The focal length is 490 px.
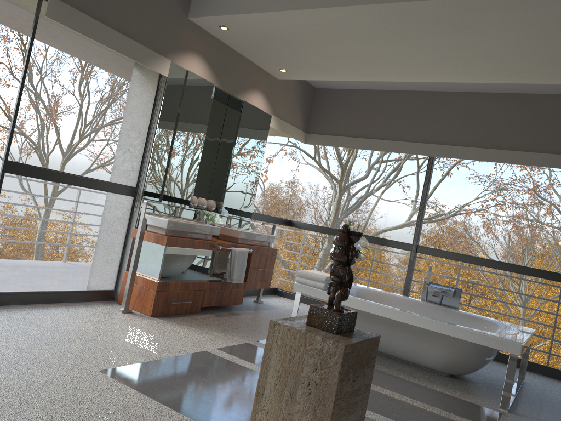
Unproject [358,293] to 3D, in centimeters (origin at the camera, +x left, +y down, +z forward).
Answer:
(-84, 95, 526)

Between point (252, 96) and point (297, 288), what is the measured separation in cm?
242

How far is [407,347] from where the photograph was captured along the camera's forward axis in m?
4.25

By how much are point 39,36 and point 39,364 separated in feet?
24.0

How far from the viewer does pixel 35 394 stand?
2.31 metres

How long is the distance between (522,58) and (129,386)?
12.8 feet

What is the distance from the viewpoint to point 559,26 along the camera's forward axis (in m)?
3.44

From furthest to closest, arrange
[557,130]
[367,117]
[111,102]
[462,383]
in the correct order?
[111,102] → [367,117] → [557,130] → [462,383]

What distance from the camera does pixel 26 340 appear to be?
9.90ft

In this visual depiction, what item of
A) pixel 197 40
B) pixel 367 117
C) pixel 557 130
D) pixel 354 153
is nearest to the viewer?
pixel 197 40

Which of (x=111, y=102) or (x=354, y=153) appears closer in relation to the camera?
(x=354, y=153)

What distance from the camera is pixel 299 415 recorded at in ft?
5.17

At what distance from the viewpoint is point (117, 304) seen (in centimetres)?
444

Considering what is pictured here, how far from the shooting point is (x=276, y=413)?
1619 mm

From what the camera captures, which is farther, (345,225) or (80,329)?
(80,329)

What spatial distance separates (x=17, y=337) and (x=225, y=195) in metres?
2.87

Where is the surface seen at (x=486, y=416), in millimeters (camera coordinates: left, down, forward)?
(-1418, 1452, 3349)

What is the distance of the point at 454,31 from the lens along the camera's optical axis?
3.85 m

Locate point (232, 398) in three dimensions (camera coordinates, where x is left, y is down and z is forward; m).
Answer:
(0.27, 1.09, 2.75)

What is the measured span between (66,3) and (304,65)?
256 centimetres

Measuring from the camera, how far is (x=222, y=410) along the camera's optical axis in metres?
2.56

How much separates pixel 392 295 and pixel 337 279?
148 inches

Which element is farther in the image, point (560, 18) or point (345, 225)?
point (560, 18)
